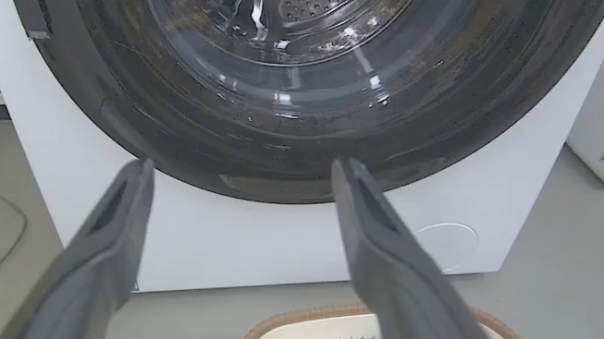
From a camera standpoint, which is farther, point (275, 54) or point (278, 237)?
point (278, 237)

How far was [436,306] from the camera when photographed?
0.07 meters

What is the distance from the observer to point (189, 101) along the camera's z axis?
425 millimetres

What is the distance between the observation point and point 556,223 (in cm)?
82.8

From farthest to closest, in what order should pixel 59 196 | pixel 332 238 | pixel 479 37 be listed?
1. pixel 332 238
2. pixel 59 196
3. pixel 479 37

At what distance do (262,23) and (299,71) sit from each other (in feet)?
0.21

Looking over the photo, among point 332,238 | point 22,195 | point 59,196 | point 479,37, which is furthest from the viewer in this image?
point 22,195

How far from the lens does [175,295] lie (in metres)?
0.67

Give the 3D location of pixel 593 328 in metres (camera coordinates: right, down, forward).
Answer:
(0.407, 0.223, 0.679)

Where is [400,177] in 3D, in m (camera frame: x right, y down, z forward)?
(0.100, 0.008, 0.482)

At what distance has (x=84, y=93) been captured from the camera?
0.39m

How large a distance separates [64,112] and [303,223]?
0.31 metres

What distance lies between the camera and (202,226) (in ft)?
1.85

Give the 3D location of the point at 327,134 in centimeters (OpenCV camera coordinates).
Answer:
(2.4, -3.5, 45.6)

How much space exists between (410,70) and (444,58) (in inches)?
1.37

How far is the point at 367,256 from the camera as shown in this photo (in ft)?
0.25

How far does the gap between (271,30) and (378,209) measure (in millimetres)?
409

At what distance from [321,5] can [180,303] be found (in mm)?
466

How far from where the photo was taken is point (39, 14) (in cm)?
33.3

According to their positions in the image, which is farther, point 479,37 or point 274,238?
point 274,238

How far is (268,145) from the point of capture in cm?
45.4

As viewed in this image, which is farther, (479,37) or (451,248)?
(451,248)

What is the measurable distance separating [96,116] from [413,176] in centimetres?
32.2
